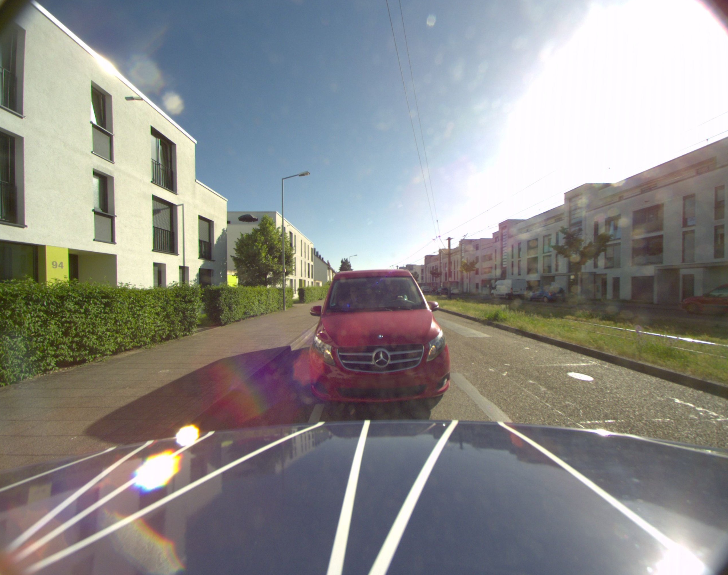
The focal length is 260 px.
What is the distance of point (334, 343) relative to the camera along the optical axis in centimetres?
324

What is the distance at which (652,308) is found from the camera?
685 inches

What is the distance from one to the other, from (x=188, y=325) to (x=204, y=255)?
8897mm

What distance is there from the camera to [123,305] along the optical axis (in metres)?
5.66

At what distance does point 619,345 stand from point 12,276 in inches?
610

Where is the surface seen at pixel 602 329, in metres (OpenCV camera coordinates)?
(8.79, 1.54, 9.41)

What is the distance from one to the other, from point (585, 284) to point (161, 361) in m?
34.0

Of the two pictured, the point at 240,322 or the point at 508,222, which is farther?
the point at 508,222

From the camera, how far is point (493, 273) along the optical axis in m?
49.9

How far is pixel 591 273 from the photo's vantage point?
2615 cm

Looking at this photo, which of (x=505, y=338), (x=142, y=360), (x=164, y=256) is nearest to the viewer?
(x=142, y=360)

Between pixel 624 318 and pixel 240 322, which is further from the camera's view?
pixel 624 318

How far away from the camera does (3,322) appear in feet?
12.5

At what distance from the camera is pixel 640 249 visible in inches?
952

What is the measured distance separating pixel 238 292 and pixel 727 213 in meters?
31.8

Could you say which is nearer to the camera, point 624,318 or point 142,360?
point 142,360

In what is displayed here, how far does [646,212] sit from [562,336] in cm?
2868

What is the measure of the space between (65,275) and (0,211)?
216 centimetres

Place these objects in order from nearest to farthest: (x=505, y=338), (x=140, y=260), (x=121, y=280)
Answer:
(x=505, y=338), (x=121, y=280), (x=140, y=260)

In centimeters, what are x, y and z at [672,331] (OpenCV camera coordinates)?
(1040, 149, 856)

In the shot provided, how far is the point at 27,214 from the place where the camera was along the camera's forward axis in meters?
6.96

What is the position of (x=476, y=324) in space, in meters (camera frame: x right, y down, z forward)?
(4.51, 1.50, 10.29)

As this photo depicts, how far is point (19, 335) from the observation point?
3937 millimetres
